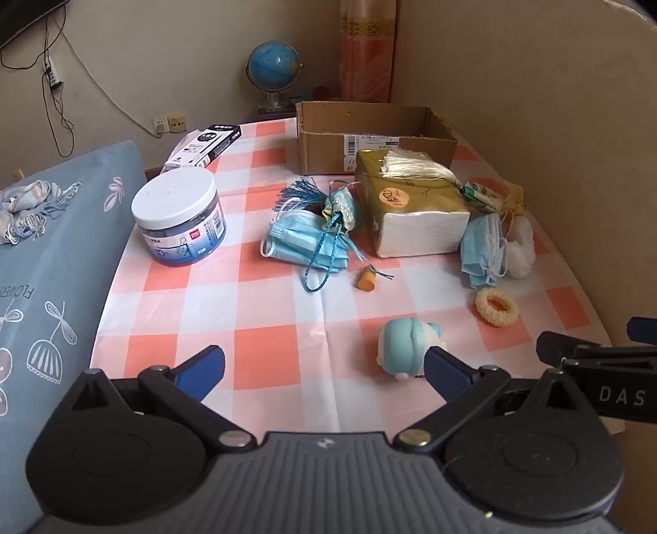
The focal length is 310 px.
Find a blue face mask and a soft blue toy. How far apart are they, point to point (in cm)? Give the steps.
Blue face mask: at (482, 243), depth: about 28.4 cm
Soft blue toy: at (405, 340), depth: about 20.8 cm
Gap in the image plane: about 13.2 cm
Depth gap = 28.4 - 20.8 = 7.6 cm
Distance = sqrt(gap in the image plane^2 + depth gap^2) = sqrt(13.2^2 + 7.6^2) = 15.2 cm
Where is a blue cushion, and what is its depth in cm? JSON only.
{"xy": [83, 236], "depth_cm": 56.4}
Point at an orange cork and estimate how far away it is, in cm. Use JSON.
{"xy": [366, 282], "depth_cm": 28.3}
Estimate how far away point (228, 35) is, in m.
0.926
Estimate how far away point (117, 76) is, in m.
0.910
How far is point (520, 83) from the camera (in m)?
0.337
